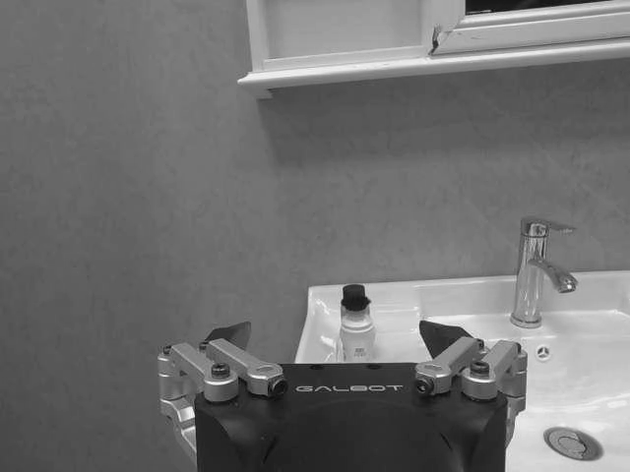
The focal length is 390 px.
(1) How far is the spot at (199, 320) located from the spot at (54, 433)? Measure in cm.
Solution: 48.3
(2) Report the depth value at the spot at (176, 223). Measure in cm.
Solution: 78.1
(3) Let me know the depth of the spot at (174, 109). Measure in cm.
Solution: 73.3
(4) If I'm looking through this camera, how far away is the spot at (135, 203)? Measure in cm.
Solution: 77.7
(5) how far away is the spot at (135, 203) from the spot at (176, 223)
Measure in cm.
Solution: 9.2
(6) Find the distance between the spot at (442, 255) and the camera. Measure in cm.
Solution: 75.7
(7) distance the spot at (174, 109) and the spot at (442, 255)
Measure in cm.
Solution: 58.6
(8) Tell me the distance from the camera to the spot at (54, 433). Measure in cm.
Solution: 91.7
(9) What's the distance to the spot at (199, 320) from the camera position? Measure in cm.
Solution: 82.7
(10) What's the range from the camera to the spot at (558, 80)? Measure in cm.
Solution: 67.7
